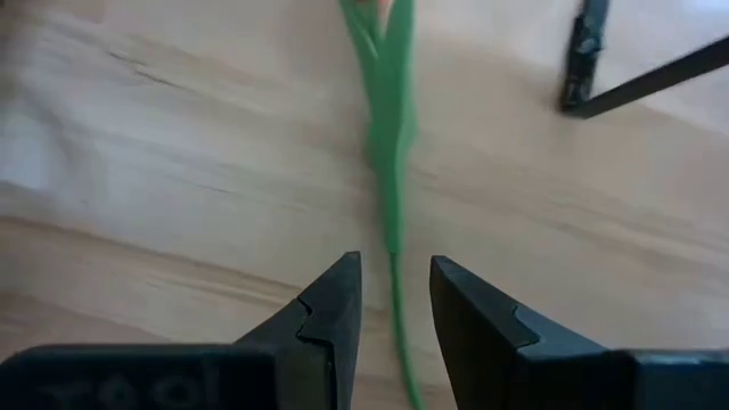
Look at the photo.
further back: point x=248, y=121 or point x=712, y=226 - Point x=712, y=226
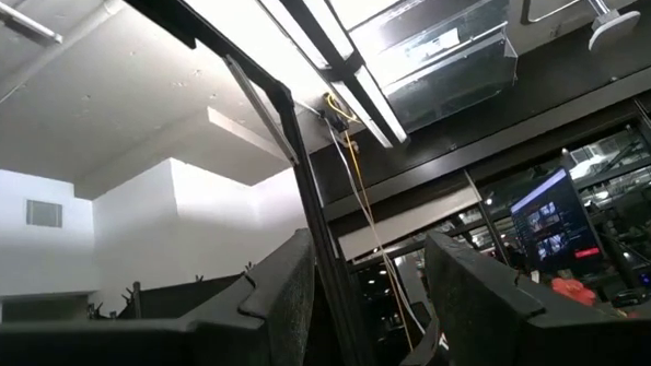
further back: point x=560, y=202 or point x=388, y=47 - Point x=388, y=47
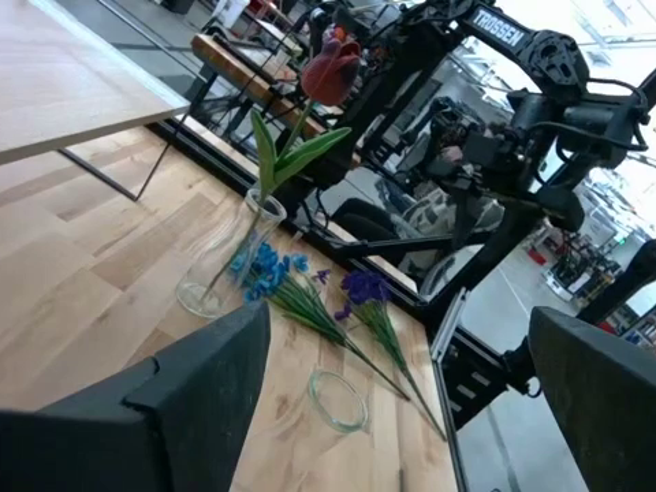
further back: point x=261, y=429 or point x=484, y=379 - Point x=484, y=379
